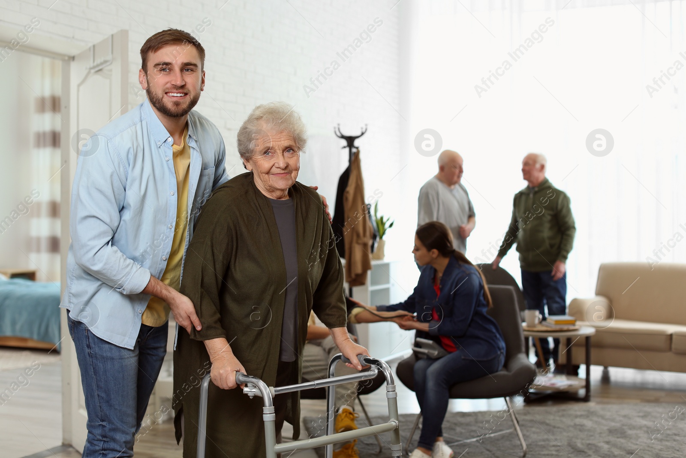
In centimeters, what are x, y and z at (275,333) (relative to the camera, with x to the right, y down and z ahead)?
(-19, 29, 177)

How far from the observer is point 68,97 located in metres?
3.31

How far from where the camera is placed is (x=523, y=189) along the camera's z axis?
522 centimetres

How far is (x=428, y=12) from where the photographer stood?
6.82 m

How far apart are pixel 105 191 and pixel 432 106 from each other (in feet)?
18.3

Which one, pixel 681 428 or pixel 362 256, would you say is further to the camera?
pixel 362 256

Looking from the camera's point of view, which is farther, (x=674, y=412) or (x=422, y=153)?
(x=422, y=153)

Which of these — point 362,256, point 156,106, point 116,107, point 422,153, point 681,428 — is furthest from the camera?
point 422,153

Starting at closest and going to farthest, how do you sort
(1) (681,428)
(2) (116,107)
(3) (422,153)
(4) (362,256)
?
(2) (116,107) < (1) (681,428) < (4) (362,256) < (3) (422,153)

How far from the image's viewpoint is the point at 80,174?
1.64 m

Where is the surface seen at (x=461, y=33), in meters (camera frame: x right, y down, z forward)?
(1.24, -2.04, 6.64)

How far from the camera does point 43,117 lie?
8.02m

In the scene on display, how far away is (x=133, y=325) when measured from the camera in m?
1.73

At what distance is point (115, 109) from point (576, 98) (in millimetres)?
4644

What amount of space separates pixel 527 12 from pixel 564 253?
9.04 feet

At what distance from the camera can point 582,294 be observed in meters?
6.26

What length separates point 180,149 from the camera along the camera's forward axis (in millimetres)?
1839

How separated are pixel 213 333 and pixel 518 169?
17.3 feet

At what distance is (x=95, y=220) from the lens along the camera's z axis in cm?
162

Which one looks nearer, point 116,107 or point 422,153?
point 116,107

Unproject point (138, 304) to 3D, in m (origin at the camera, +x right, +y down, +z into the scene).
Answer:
(-0.56, 0.21, 1.74)

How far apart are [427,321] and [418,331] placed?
0.47 ft

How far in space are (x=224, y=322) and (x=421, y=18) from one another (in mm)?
5801
